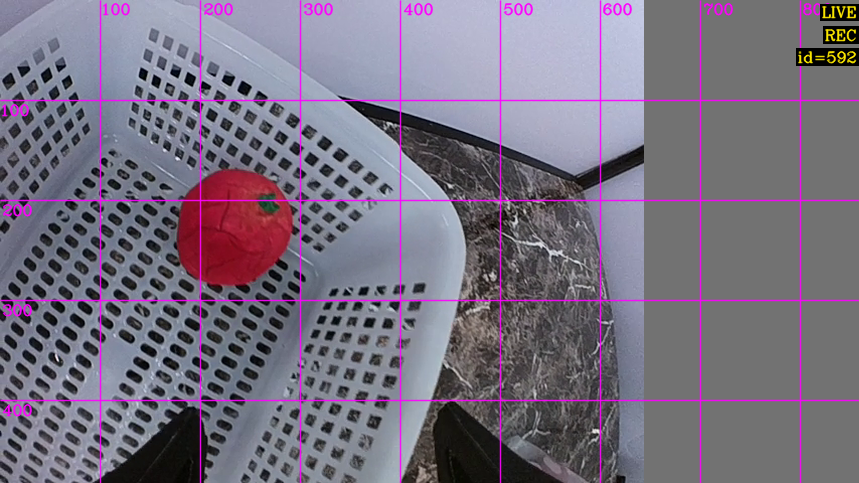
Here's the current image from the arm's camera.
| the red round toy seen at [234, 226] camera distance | 16.3 cm. |
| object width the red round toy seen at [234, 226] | 6.1 cm. |
